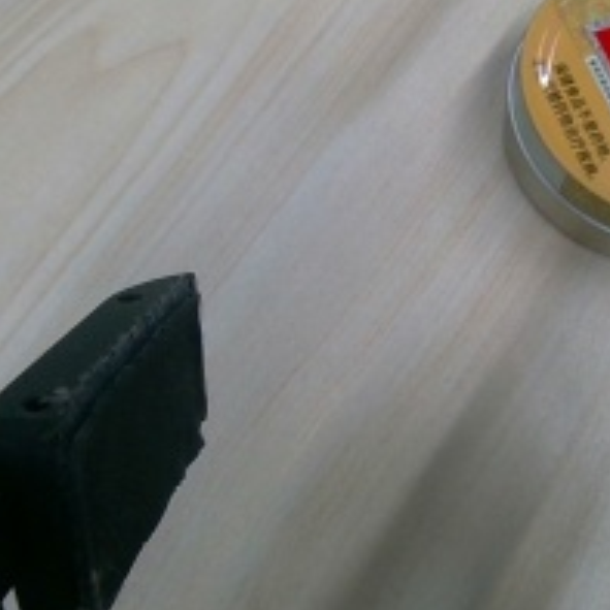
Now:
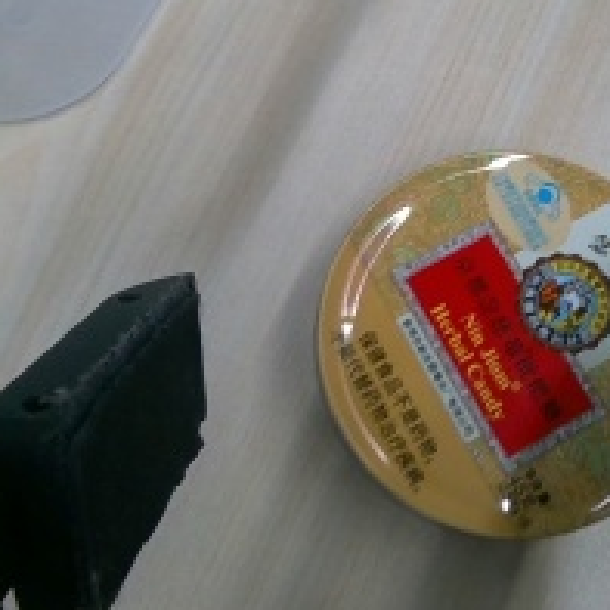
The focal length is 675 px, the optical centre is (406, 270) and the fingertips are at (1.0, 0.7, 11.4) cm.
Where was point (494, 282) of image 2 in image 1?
out of view
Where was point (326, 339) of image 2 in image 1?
[528, 62]
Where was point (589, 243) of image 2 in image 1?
out of view
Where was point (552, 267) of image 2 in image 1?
out of view
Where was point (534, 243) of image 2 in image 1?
out of view
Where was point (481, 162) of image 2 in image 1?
out of view
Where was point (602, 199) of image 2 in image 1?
out of view
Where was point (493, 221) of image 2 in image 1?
out of view
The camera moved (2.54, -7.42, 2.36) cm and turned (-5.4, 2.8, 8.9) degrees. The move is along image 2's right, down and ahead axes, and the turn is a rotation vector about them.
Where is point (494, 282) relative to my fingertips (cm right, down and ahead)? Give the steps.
In image 1: out of view, so can't triangulate
Depth by eye ≈ 12.3 cm
Right of the camera = (x - centre x) * depth / focal length = (494 - 406) * 12.3 / 675 = 1.6 cm
Down from the camera = (y - centre y) * depth / focal length = (282 - 270) * 12.3 / 675 = 0.2 cm
From the fingertips = (right, down, depth) - fingertips = (1.6, 0.2, 12.3) - (1.0, 0.7, 11.4) = (0.6, -0.5, 0.9) cm
Would the fingertips close on that exact spot? maybe
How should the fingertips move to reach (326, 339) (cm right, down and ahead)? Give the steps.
In image 1: (528, 62)
Lens distortion: small
With the camera's turn undone = (528, 62) rotated by (5.4, -2.8, -8.9) degrees = (459, -23)
Disparity in y = -23 - 339 = -362 px
Pixels from centre = -23 - 270 = -293 px
Depth = (focal length * move down - pixels from centre * move ahead) / disparity = (675 * (-7.42) - (-293) * 2.36) / (-362) = (-5008.5 - (-691.48)) / (-362) = -4317.02 / (-362) = 11.9 cm
Right of the camera = (x - centre x) * depth / focal length = (326 - 406) * 11.9 / 675 = -1.4 cm
Down from the camera = (y - centre y) * depth / focal length = (339 - 270) * 11.9 / 675 = 1.2 cm
From the fingertips = (right, down, depth) - fingertips = (-1.4, 1.2, 11.9) - (1.0, 0.7, 11.4) = (-2.4, 0.5, 0.5) cm
Would the fingertips close on that exact spot? maybe
